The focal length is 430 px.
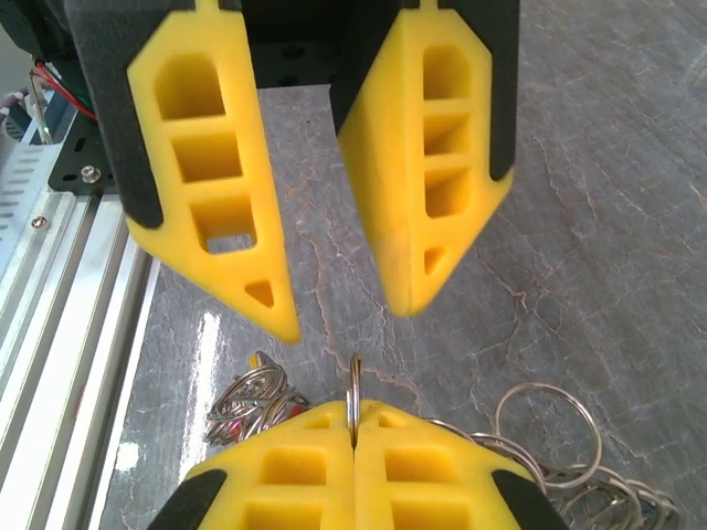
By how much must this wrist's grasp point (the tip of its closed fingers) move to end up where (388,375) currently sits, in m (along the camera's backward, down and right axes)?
(-0.160, 0.032, 0.017)

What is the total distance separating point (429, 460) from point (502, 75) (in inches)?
2.99

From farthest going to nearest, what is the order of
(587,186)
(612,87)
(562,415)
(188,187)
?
(612,87) → (587,186) → (562,415) → (188,187)

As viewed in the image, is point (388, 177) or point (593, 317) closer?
point (388, 177)

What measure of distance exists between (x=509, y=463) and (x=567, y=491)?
192 mm

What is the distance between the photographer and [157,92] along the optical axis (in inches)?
2.82

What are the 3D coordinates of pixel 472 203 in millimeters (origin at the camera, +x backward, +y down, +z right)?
(-93, -12, 25)

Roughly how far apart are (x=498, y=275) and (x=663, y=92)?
0.246 m

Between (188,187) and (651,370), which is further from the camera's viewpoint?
(651,370)

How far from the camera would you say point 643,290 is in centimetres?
27.5

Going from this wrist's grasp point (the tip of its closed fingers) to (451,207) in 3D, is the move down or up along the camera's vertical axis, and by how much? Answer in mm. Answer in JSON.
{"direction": "up", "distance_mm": 48}

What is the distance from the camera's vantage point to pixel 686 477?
8.73 inches

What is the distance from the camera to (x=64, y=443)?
9.48 inches

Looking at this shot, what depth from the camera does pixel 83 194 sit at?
1.079 feet

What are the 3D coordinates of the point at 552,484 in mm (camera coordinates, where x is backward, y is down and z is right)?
(-218, 114, 100)

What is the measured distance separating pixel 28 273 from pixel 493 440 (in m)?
0.320

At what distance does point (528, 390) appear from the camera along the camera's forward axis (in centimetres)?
24.6

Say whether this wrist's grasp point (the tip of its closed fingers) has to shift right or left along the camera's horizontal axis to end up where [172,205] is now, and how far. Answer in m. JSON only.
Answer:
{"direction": "left", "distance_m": 0.033}

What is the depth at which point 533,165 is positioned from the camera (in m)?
0.332

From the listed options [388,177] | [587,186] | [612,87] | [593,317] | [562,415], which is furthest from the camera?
[612,87]

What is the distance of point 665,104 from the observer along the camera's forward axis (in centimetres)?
36.2

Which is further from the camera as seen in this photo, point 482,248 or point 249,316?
point 482,248

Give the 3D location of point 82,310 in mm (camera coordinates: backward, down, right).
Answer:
(-282, 32, -181)

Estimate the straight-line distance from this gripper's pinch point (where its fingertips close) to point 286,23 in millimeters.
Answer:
97

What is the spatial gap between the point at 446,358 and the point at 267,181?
0.670ft

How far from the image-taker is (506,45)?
0.288 feet
